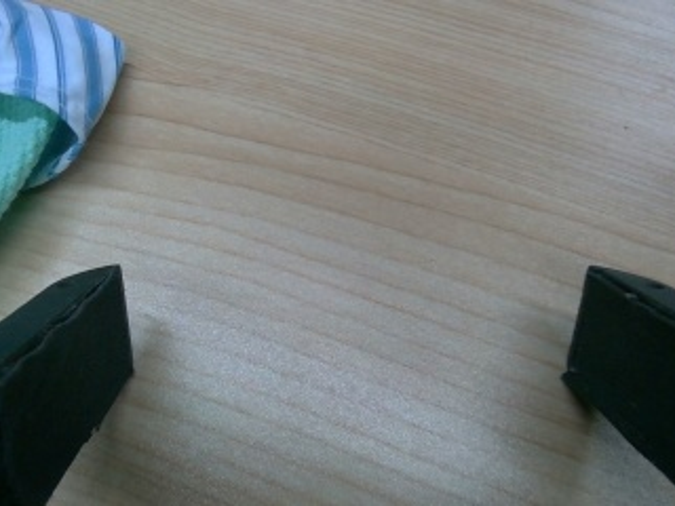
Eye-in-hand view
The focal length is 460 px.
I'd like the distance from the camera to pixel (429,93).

Close to 132 millimetres.

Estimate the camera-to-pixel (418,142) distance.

Its depth is about 124 millimetres.

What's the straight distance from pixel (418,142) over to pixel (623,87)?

They're about 65 millimetres apart.

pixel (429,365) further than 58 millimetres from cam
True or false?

True.

